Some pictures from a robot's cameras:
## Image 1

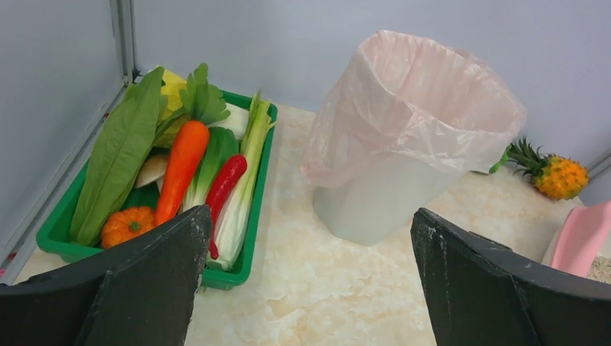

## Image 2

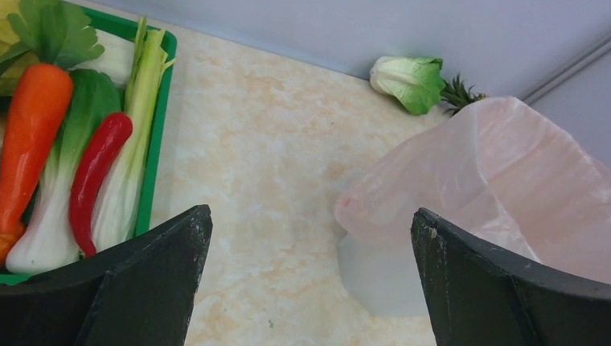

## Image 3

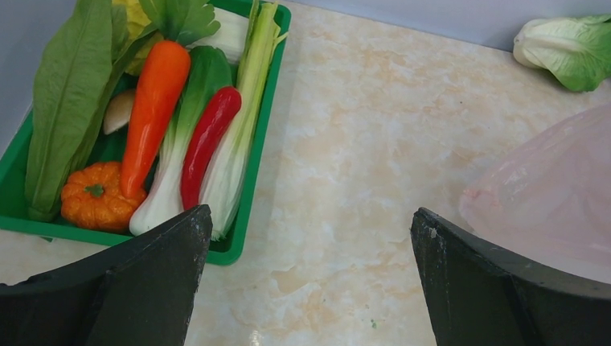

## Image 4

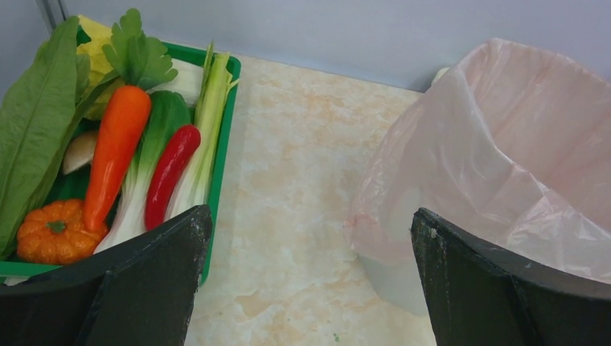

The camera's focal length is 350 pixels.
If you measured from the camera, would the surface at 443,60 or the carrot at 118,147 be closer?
the carrot at 118,147
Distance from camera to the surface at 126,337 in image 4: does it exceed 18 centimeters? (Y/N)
N
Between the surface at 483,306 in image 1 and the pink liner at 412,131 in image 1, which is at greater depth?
the pink liner at 412,131 in image 1
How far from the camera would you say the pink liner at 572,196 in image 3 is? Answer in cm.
about 25.5 centimeters
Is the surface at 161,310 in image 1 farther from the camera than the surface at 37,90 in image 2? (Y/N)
N
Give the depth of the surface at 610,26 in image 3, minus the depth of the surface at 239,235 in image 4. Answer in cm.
10.8 centimeters
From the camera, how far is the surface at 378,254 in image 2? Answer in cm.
about 41.9 centimeters
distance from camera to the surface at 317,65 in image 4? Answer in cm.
about 69.4 centimeters
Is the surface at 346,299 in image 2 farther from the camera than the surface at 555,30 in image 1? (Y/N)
N
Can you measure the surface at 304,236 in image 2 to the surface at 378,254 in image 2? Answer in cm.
about 13.3 centimeters
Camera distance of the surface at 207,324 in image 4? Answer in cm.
about 38.1 centimeters
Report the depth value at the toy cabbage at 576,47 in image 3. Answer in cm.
about 55.2 centimeters
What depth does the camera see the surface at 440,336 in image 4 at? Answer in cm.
about 11.7 centimeters
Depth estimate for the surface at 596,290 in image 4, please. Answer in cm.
about 6.5 centimeters
